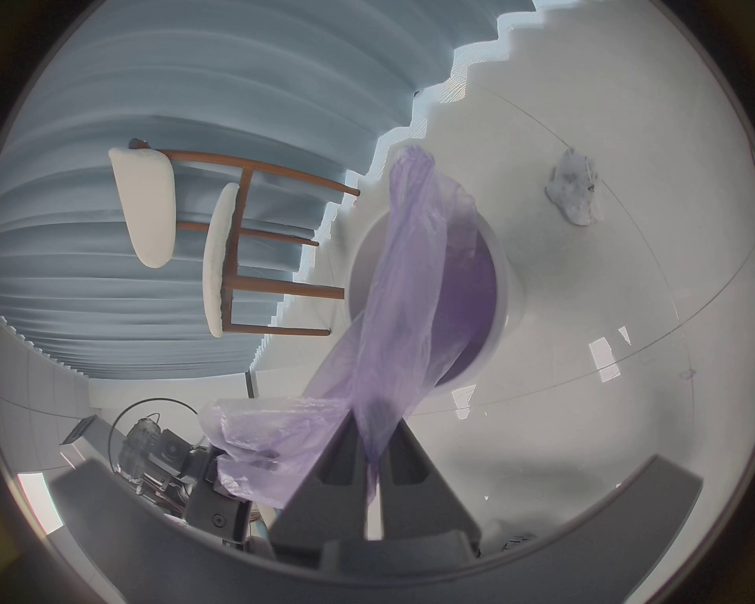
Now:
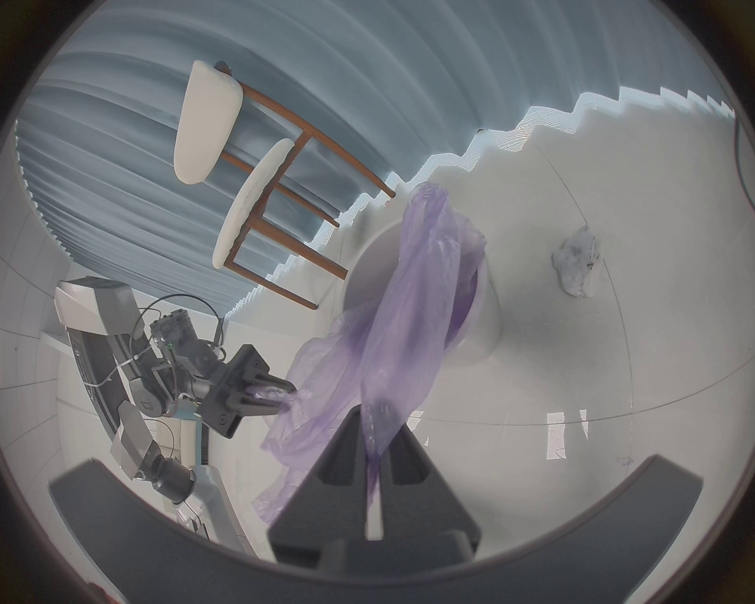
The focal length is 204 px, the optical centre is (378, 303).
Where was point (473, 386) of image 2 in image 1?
[515, 355]
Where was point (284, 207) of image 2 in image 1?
[259, 248]
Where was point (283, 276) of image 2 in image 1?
[287, 312]
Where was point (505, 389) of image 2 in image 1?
[549, 347]
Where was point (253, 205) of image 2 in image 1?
[222, 265]
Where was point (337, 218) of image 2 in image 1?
[314, 237]
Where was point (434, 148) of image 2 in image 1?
[379, 130]
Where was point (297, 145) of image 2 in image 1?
[243, 185]
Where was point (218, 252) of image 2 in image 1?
[211, 322]
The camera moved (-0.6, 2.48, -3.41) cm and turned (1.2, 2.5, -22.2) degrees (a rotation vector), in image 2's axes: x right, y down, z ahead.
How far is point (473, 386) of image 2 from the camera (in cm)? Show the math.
Match in image 1: (515, 355)
Lens distortion: too large to triangulate
Depth ≈ 36.9 cm
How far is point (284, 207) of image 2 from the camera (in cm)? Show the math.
Match in image 1: (259, 248)
Lens distortion: too large to triangulate
Depth ≈ 86.1 cm
